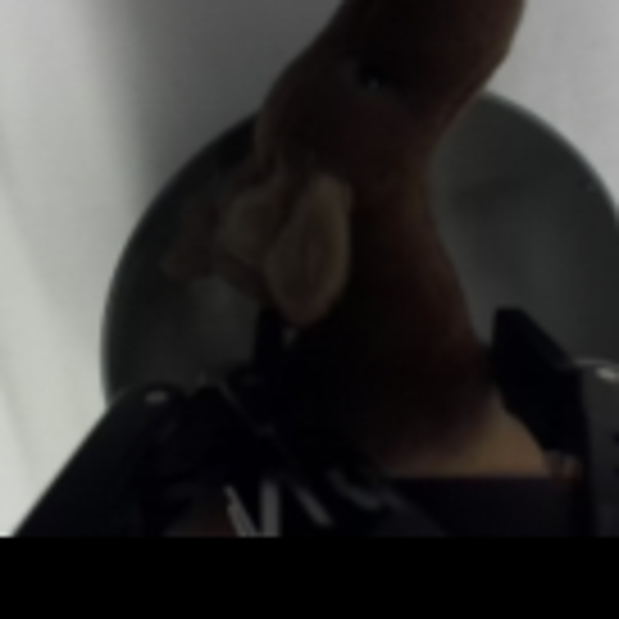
camera range to the surface at 507,147:
0.213 m
true distance the surface at 234,120 to the surface at 61,75:
0.072 m
the surface at 47,70 depth:
0.213 m
the surface at 61,75 camera depth:
0.214 m
